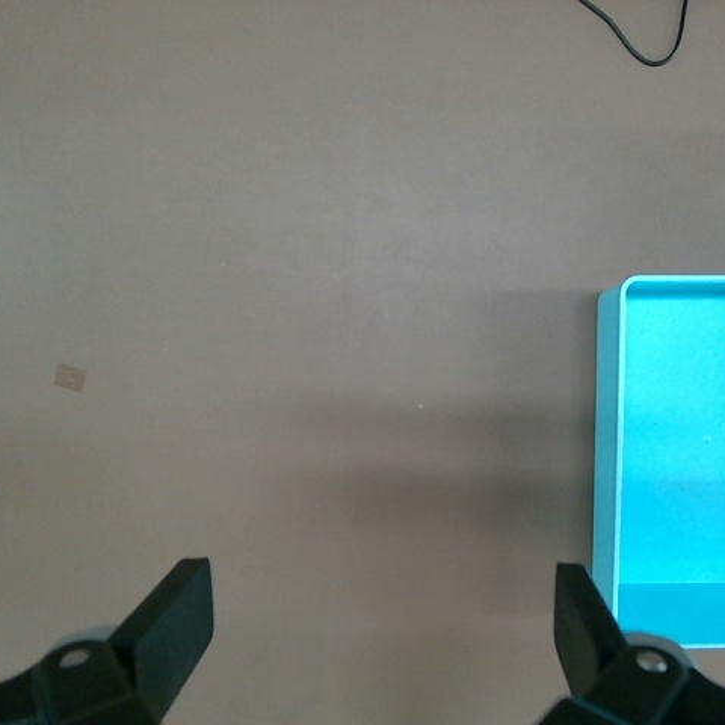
- Fingertips to the turquoise bin near (609, 452), what's the distance?
[A] 28 centimetres
[B] 39 centimetres
[C] 55 centimetres
- B
